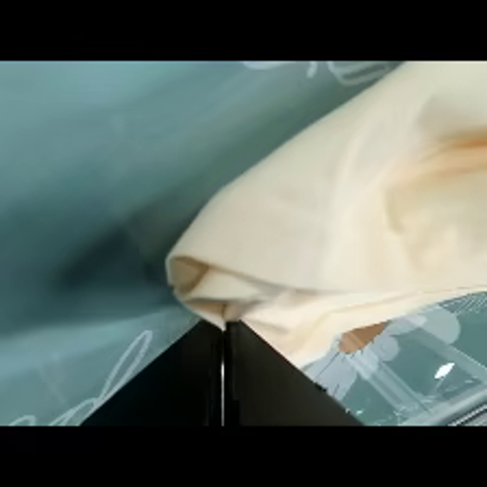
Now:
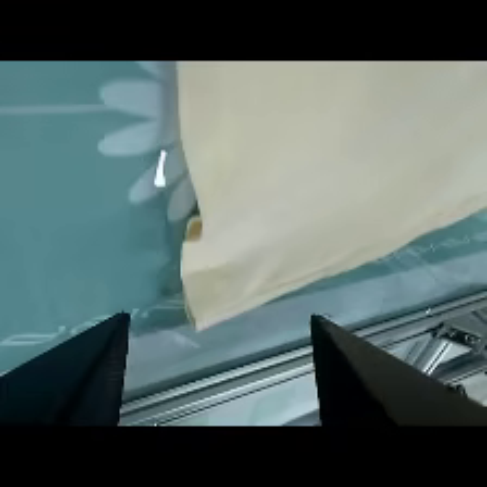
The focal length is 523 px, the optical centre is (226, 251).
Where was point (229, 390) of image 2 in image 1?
out of view
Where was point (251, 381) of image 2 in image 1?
out of view
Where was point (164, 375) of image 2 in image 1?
out of view
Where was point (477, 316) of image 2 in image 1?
out of view
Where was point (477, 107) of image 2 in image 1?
out of view
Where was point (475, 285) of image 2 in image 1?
out of view
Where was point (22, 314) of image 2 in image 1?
out of view
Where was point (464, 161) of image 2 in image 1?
out of view
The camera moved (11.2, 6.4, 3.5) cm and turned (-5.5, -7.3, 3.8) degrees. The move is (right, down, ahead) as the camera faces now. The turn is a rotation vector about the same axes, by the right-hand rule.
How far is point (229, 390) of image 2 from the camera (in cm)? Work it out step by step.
Same point in image 1: out of view, so can't triangulate
Depth ≈ 34.5 cm
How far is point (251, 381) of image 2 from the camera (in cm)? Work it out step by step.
Same point in image 1: out of view, so can't triangulate
Depth ≈ 35.2 cm
